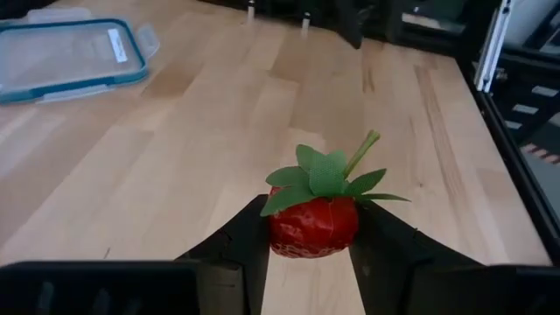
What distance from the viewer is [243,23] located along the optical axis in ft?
1.69

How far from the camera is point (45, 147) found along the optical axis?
0.900ft

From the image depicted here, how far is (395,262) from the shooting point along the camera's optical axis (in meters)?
0.07

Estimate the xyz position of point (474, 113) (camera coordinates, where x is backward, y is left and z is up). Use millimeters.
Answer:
(-426, -292, 72)

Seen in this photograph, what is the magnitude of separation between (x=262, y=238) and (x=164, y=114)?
0.955 ft

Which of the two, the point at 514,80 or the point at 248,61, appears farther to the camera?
the point at 514,80

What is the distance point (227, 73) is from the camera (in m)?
0.40

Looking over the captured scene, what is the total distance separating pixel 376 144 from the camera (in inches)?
13.63

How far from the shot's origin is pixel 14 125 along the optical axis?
0.940 ft

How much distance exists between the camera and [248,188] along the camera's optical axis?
27.7cm

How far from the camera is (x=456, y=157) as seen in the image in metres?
0.35

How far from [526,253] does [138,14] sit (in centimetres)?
62.7

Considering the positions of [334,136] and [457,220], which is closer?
[457,220]

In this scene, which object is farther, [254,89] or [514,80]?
[514,80]

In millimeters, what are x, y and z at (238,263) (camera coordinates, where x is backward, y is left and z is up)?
(-61, 9, -22)

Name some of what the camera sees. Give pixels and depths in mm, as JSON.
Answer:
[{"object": "strawberry", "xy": [312, 222], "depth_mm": 82}]

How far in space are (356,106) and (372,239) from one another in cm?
33.7
